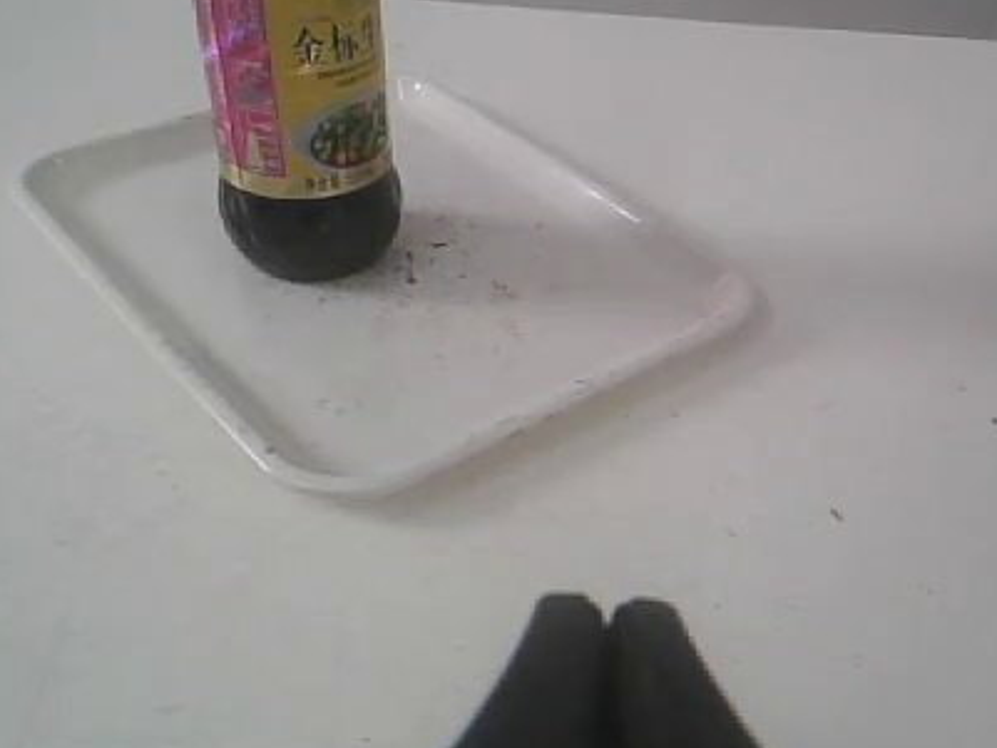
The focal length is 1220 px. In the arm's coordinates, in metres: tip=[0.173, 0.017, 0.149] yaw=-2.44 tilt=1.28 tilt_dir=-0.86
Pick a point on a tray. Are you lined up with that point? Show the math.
Tray: at (538, 344)
Going straight down, the gripper lands: below the image
Gap right in the image: about -0.021 m
Gap up in the image: about 0.271 m
Image right, in the arm's axes = (cos(yaw), sin(yaw)) = (cos(-2.44), sin(-2.44)) = (-0.764, -0.645)
Image up, in the arm's axes = (-sin(yaw), cos(yaw)) = (0.645, -0.764)
Move = gap right * image right + gap up * image up = -0.021 * (-0.764, -0.645) + 0.271 * (0.645, -0.764) = (0.191, -0.193) m
Target = tip + move = (0.173, 0.017) + (0.191, -0.193) = (0.364, -0.176) m
Length of the move = sqrt(0.191^2 + (-0.193)^2) = 0.272 m
Lined up (within 0.02 m)? 0.272 >= 0.02, so no
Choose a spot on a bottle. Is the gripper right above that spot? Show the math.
Bottle: at (294, 68)
Going straight down, the gripper lands: below the image
Gap right in the image: about -0.100 m
Gap up in the image: about 0.300 m
Image right, in the arm's axes = (cos(yaw), sin(yaw)) = (cos(-2.44), sin(-2.44)) = (-0.764, -0.645)
Image up, in the arm's axes = (-sin(yaw), cos(yaw)) = (0.645, -0.764)
Move = gap right * image right + gap up * image up = -0.100 * (-0.764, -0.645) + 0.300 * (0.645, -0.764) = (0.270, -0.165) m
Target = tip + move = (0.173, 0.017) + (0.270, -0.165) = (0.443, -0.148) m
Length of the move = sqrt(0.270^2 + (-0.165)^2) = 0.316 m
Lined up (within 0.02 m)? 0.316 >= 0.02, so no
